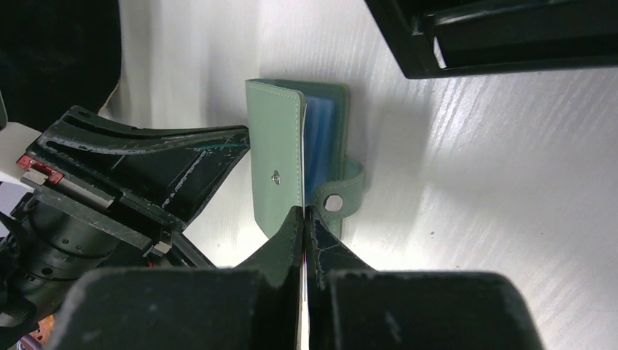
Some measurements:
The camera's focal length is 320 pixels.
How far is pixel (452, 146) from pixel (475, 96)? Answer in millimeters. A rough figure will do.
24 mm

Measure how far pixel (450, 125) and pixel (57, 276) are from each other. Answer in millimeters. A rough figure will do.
254 mm

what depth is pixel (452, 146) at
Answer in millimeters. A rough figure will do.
145 mm

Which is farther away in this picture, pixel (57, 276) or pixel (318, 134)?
pixel (57, 276)

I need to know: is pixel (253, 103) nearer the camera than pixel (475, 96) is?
no

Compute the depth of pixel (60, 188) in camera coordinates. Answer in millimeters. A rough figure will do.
178 mm

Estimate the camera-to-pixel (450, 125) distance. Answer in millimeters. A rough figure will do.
143 mm

